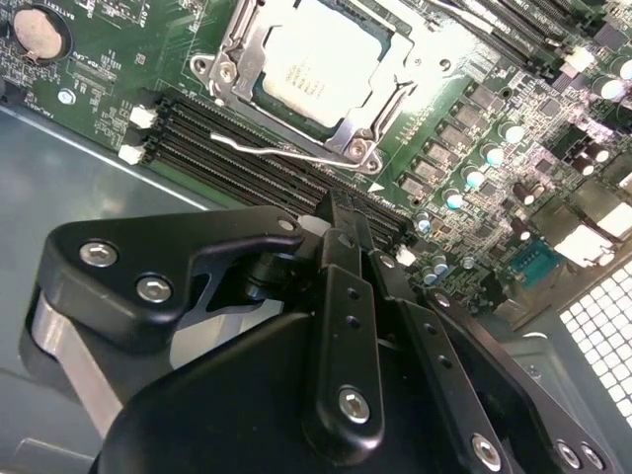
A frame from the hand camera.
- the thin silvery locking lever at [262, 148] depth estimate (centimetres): 19.6
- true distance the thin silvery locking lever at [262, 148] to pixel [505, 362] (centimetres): 14.3
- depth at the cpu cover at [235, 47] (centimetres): 16.7
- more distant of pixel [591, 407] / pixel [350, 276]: pixel [591, 407]
